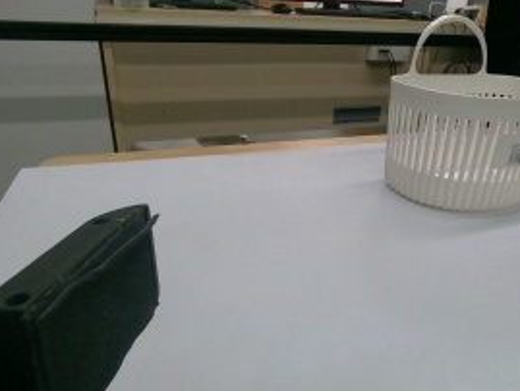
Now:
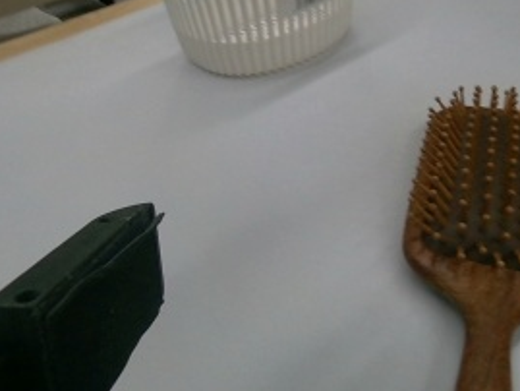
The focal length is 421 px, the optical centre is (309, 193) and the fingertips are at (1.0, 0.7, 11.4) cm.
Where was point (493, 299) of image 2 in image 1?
out of view
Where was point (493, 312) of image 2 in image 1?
out of view
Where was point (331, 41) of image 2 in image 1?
out of view
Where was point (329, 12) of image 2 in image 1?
out of view
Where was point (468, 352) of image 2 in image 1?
out of view
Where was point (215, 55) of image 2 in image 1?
[423, 185]
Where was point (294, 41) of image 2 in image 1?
[495, 190]
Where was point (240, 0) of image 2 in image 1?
[465, 147]
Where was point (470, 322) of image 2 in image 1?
out of view
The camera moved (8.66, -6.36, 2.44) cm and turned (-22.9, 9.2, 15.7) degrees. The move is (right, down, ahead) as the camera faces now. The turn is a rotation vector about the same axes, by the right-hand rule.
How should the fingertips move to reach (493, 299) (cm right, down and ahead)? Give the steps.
Match in image 1: out of view, so can't triangulate
Depth ≈ 17.2 cm
Right of the camera = (x - centre x) × depth / focal length = (493 - 309) × 17.2 / 421 = 7.5 cm
Down from the camera = (y - centre y) × depth / focal length = (299 - 193) × 17.2 / 421 = 4.3 cm
Offset = (right, down, depth) - fingertips = (7.5, 4.3, 17.2) - (1.0, 0.7, 11.4) = (6.5, 3.6, 5.8) cm
Would closing now pinch that exact spot? no
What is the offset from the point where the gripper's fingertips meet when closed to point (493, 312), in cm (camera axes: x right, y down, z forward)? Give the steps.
Match in image 1: out of view, so can't triangulate
Depth ≈ 16.8 cm
Right of the camera = (x - centre x) × depth / focal length = (493 - 309) × 16.8 / 421 = 7.3 cm
Down from the camera = (y - centre y) × depth / focal length = (312 - 193) × 16.8 / 421 = 4.7 cm
Offset = (right, down, depth) - fingertips = (7.3, 4.7, 16.8) - (1.0, 0.7, 11.4) = (6.3, 4.0, 5.4) cm
Would closing now pinch that exact spot? no
